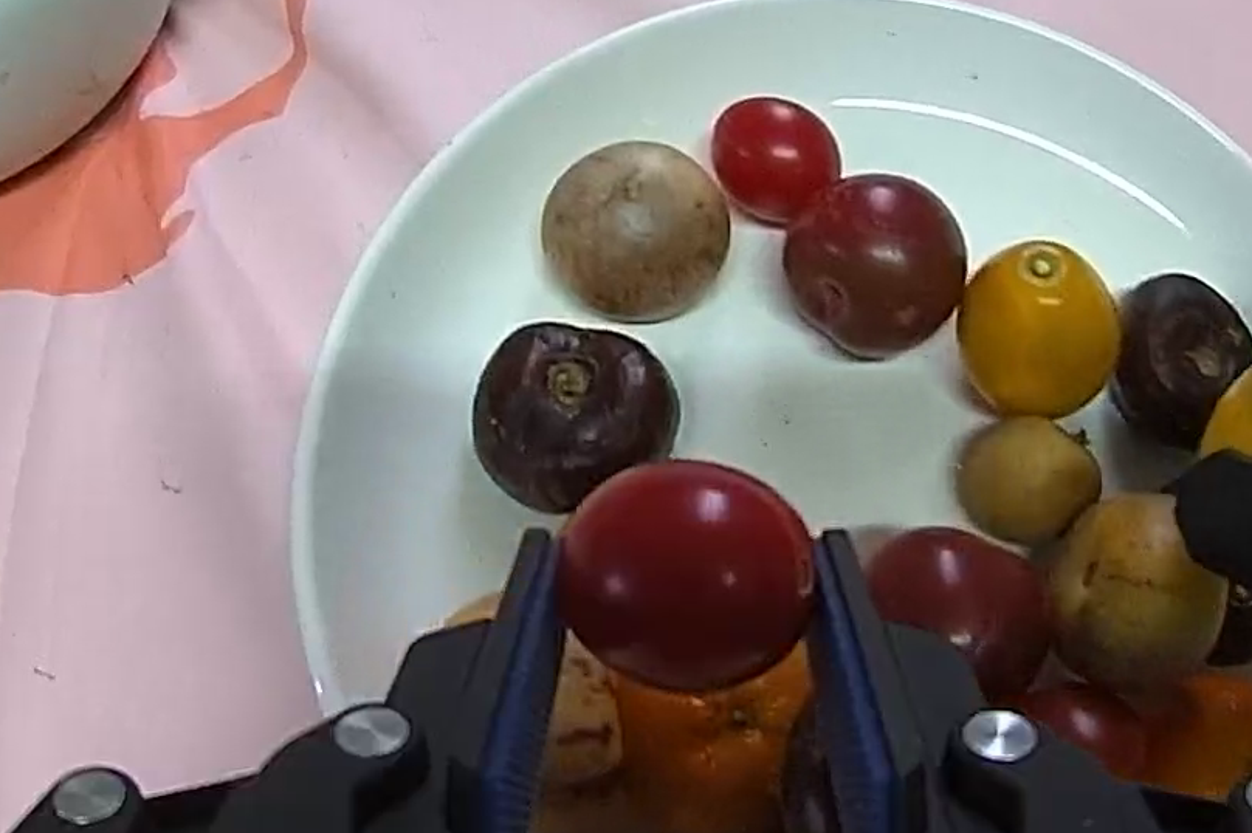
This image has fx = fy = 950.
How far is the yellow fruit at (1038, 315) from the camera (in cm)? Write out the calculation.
True span: about 3.7 cm
Edges: (1038, 240), (1038, 415)
Span in pixels = 415 - 240 = 175 px
Depth = focal length * true span / span in pixels = 950 * 3.7 / 175 = 20.1 cm
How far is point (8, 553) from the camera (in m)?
0.184
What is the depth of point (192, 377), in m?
0.208
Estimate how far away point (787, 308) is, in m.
0.224
